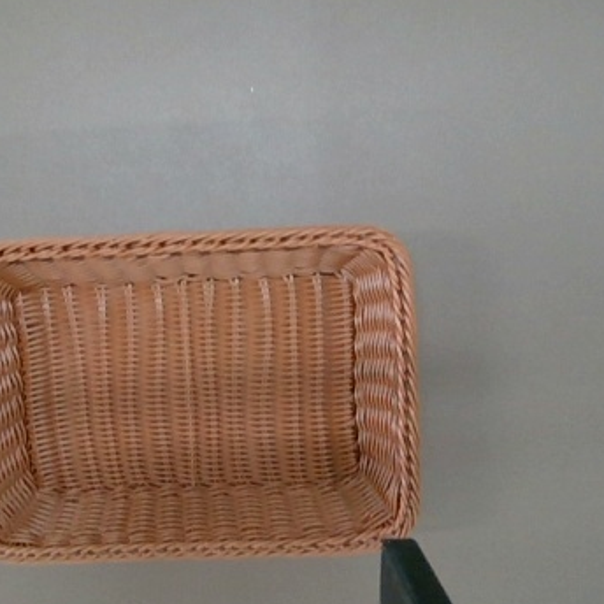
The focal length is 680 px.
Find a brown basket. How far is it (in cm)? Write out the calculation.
Pixel: (176, 244)
Edge pixels: (177, 233), (186, 555)
Apparent span = sqrt((186 - 177)**2 + (555 - 233)**2) = 322 px
Real span ~ 23.8 cm
Depth = focal length * real span / apparent span = 680 * 23.8 / 322 = 50.3 cm
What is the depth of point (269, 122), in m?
0.539
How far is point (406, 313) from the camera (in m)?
0.484
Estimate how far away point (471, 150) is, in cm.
53.7
